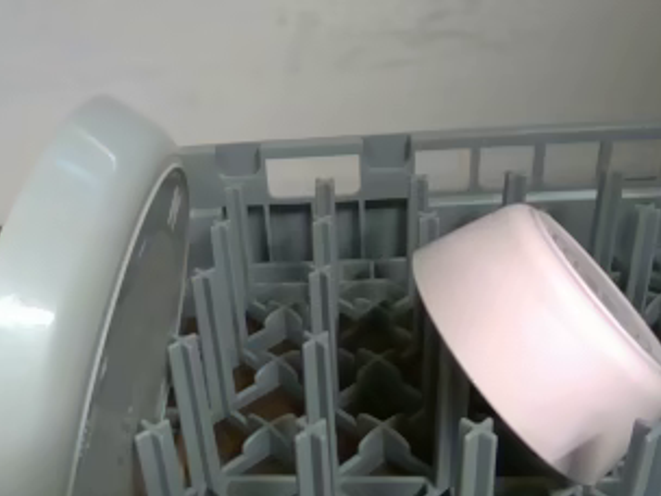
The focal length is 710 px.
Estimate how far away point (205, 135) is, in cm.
61.2
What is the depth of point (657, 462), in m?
0.247
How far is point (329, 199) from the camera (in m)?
0.467
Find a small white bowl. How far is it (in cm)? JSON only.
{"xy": [557, 351], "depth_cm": 25.5}
